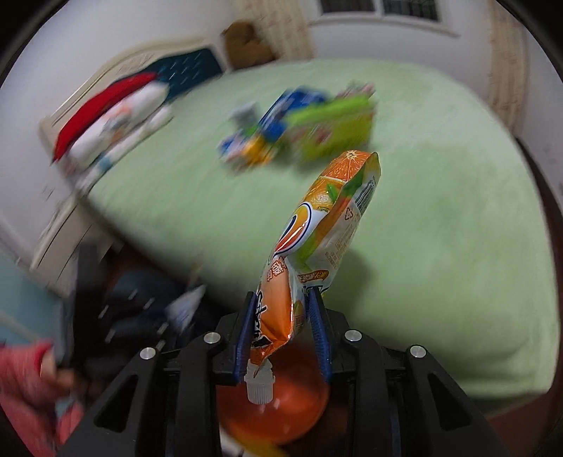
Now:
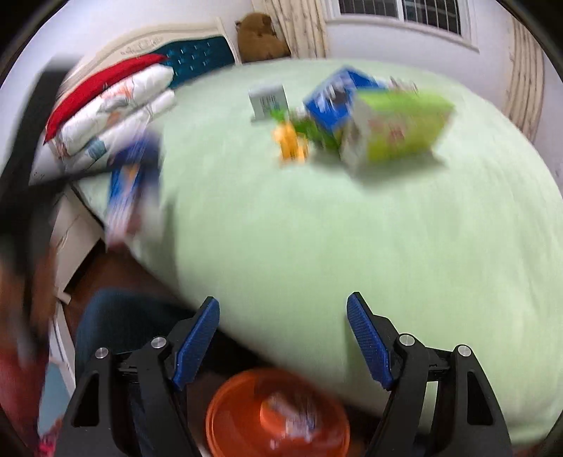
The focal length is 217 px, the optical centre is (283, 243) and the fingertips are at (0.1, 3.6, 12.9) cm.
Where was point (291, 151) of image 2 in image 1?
[256, 159]
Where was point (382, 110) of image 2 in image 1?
[302, 123]
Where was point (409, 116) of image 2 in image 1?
[327, 123]
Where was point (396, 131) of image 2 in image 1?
[321, 134]
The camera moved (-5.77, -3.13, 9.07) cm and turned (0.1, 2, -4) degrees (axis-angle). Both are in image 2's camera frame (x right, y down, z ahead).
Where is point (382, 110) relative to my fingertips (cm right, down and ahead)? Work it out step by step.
In image 1: (302, 123)
Lens distortion: too large to triangulate
Depth by eye ≈ 14.7 cm
Right of the camera ≈ 8.5 cm
Down from the camera ≈ -11.5 cm
Offset = (right, down, depth) − fingertips = (8.5, -11.5, 14.7) − (0.1, 3.6, 12.9) = (8.4, -15.1, 1.8) cm
Between the fingers? no
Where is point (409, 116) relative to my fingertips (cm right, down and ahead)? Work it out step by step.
In image 1: (327, 123)
Lens distortion: too large to triangulate
Depth by eye ≈ 15.9 cm
Right of the camera ≈ 12.3 cm
Down from the camera ≈ -12.5 cm
Offset = (right, down, depth) − fingertips = (12.3, -12.5, 15.9) − (0.1, 3.6, 12.9) = (12.2, -16.1, 3.0) cm
Between the fingers? no
